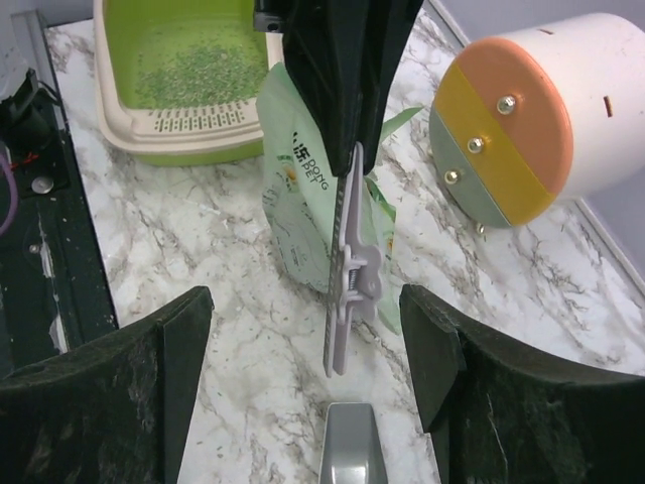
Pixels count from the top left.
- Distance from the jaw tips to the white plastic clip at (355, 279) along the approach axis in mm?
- About 46 mm, forward only.
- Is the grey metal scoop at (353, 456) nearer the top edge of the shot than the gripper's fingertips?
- No.
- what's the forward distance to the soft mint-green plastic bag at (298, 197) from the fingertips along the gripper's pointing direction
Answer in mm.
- Roughly 222 mm.
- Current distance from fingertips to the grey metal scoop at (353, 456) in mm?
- The grey metal scoop at (353, 456) is 412 mm away.
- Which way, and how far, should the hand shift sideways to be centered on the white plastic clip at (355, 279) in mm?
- 25 mm to the right, roughly.
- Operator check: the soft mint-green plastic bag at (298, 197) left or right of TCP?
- Should be left.
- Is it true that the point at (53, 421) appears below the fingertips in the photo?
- Yes.
